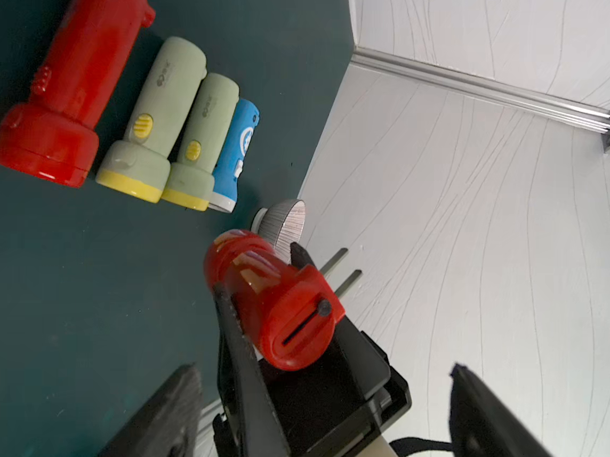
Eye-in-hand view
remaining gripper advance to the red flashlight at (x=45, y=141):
4.6 inches
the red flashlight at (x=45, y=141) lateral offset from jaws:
left by 5.8 inches
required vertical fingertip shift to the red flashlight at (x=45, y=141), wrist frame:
up by 0.8 inches
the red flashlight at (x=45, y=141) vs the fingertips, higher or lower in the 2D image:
higher
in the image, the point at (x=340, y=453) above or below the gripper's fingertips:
below
